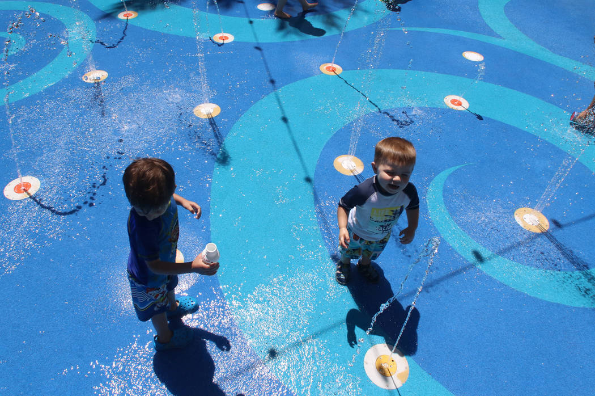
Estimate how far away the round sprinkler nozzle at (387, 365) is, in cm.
215.8
